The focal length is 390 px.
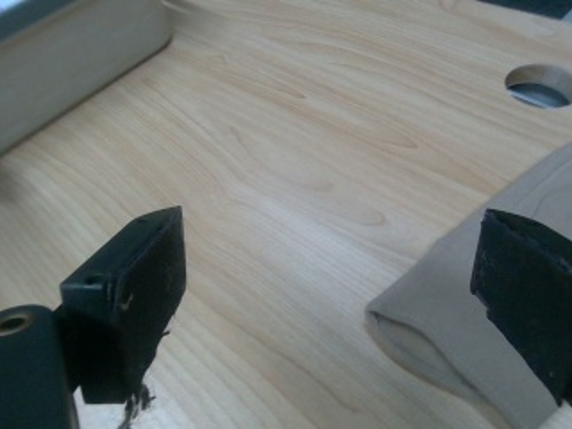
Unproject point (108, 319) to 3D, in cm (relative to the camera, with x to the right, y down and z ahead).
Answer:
(-3.0, 1.8, 6.6)

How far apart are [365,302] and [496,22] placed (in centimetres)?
28.4

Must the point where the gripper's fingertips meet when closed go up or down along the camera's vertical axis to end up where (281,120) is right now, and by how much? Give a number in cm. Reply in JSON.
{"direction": "up", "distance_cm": 7.8}

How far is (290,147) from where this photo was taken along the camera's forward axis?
279mm

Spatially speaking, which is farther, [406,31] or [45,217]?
[406,31]

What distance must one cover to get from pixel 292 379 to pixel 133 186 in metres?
0.175

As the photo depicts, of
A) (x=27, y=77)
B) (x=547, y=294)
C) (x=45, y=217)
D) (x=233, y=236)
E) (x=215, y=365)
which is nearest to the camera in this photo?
(x=547, y=294)

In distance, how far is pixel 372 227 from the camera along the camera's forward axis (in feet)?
0.761

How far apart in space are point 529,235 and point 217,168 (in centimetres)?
22.4

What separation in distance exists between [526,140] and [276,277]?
0.188 meters

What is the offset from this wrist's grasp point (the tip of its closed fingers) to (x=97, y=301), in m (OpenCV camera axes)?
(-0.042, 0.008, -0.047)

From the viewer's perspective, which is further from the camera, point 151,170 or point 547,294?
point 151,170

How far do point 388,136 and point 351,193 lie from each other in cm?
5.7

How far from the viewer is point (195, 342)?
208 millimetres

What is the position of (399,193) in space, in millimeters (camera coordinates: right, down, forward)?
(71, -13, 243)

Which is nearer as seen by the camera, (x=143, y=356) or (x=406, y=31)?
(x=143, y=356)

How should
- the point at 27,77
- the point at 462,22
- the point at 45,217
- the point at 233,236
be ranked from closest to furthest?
1. the point at 233,236
2. the point at 45,217
3. the point at 27,77
4. the point at 462,22

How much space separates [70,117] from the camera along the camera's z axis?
33.5 cm

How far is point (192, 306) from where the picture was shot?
0.720 ft

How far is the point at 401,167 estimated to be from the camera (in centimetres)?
25.5

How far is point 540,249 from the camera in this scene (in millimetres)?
75

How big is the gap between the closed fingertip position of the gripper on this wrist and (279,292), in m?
0.112

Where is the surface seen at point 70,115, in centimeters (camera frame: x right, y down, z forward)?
(-18.6, -8.6, 33.7)

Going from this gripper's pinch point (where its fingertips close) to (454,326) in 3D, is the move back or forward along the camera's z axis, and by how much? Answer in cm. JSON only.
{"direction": "forward", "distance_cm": 8.1}

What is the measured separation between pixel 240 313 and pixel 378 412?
0.084m

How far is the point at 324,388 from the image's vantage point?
18.6 cm

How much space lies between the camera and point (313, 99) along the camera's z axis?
0.306m
